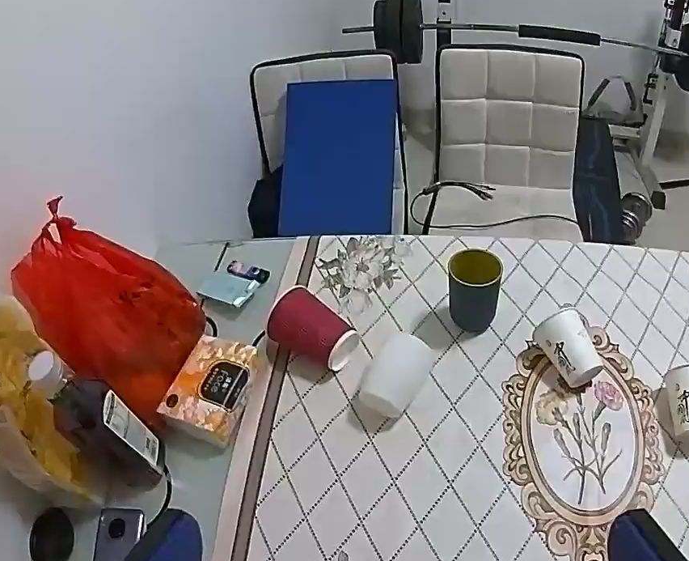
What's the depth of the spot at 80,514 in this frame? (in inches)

22.9 inches.

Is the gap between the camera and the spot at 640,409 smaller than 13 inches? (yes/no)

No.

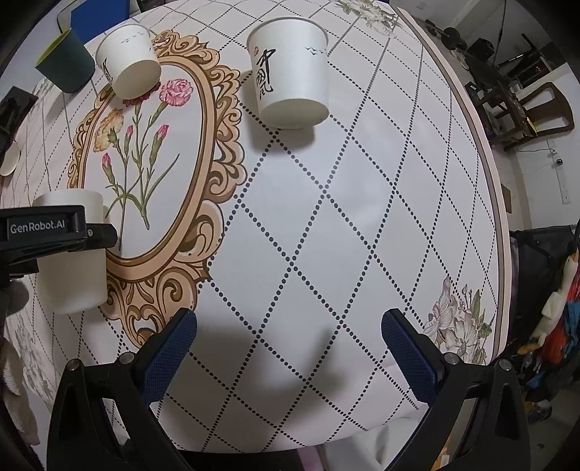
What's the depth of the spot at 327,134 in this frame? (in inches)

6.5 inches.

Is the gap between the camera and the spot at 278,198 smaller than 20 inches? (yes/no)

Yes.

